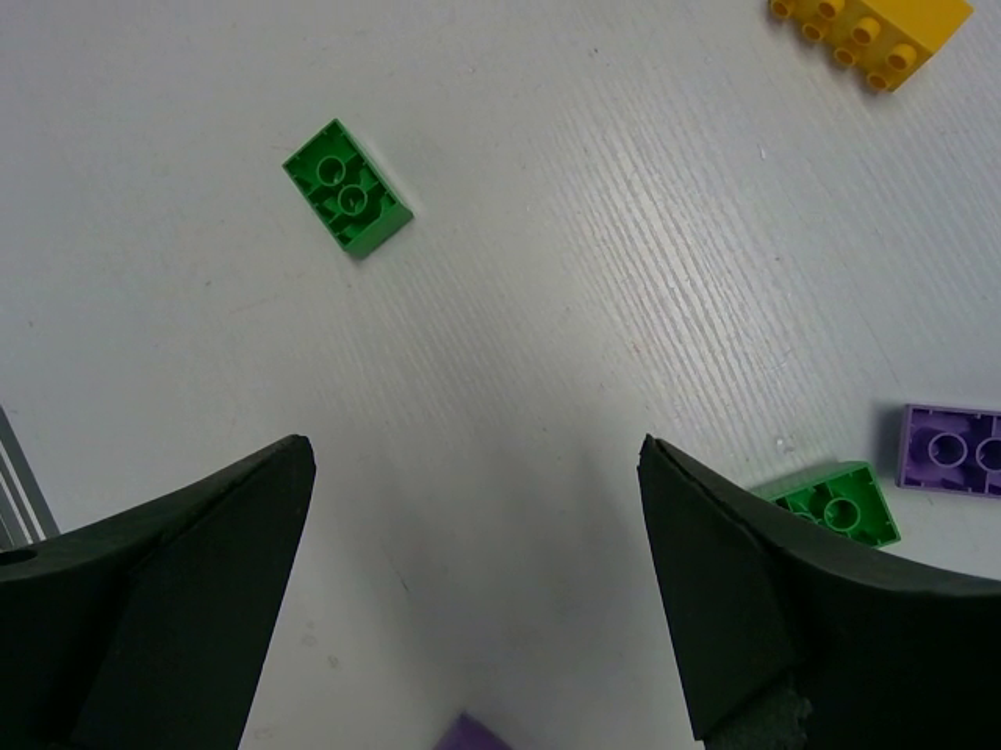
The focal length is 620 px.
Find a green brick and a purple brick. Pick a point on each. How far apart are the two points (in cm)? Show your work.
Green brick: at (352, 199), depth ≈ 26.4 cm
Purple brick: at (950, 446), depth ≈ 22.3 cm
Offset in the image plane ≈ 25.2 cm
Depth offset = 26.4 − 22.3 = 4.1 cm
Straight-line distance = √(offset in the image plane² + depth offset²) = √(25.2² + 4.1²) = 25.5 cm
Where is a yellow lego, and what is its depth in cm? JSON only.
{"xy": [881, 38], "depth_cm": 22.2}
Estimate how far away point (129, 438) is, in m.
0.302
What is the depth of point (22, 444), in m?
0.313
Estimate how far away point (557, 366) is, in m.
0.266
